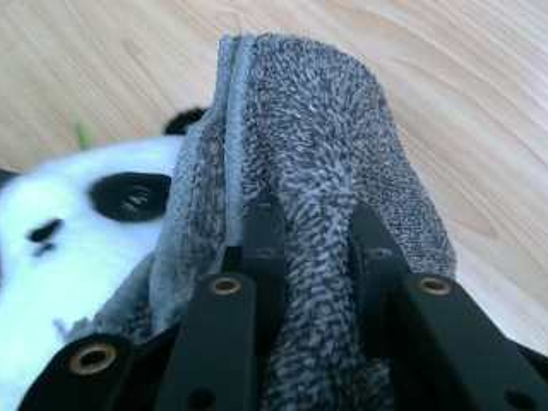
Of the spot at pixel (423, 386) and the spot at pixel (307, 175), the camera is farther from the spot at pixel (307, 175).
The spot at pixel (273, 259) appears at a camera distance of 7.5 centimetres.
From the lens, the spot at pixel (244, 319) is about 6.1 centimetres away.
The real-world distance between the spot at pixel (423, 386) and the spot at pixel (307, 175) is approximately 5.0 centimetres.
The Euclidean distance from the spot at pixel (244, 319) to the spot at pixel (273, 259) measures 1.6 centimetres.
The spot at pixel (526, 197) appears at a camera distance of 19.1 centimetres.
